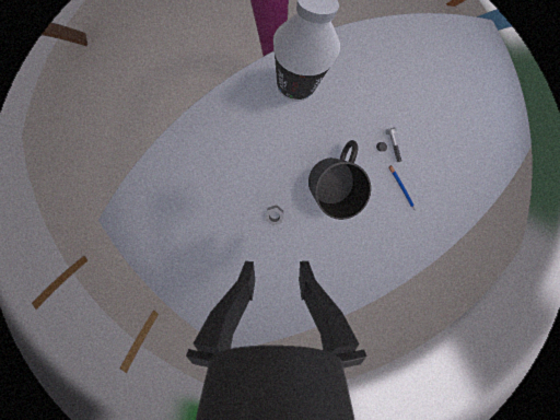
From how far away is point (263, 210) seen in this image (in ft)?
1.163

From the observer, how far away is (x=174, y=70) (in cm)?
93.4

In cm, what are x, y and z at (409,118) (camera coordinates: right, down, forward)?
(26.9, -18.9, 28.3)

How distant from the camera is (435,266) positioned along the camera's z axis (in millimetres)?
1534

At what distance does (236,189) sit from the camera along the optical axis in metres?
0.340

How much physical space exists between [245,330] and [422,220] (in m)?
0.604

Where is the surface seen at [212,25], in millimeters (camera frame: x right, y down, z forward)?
(-501, -1374, 810)

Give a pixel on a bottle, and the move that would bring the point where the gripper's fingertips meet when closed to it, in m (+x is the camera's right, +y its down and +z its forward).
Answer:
[305, 48], offset (0.025, -0.195, -0.040)

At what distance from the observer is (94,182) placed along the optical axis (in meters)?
1.216

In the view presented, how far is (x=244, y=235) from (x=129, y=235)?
1.109 ft

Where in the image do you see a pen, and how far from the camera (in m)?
(401, 186), 0.324 m

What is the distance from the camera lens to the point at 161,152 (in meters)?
0.312

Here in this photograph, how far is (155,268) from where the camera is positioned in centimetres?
41.6

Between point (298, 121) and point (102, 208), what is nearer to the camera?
point (298, 121)

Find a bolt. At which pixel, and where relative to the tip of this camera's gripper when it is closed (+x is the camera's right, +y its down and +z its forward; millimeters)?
[394, 142], offset (221, -182, 131)

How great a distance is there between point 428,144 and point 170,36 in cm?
180.9

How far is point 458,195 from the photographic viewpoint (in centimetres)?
33.5

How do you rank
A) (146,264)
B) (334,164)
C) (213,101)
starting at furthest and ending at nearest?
(146,264)
(213,101)
(334,164)

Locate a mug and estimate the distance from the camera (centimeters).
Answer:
(340, 185), 33.2 centimeters

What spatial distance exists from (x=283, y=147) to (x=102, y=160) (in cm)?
195.7

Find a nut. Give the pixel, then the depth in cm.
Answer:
[275,220], 35.1 cm

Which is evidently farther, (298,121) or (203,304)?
(203,304)
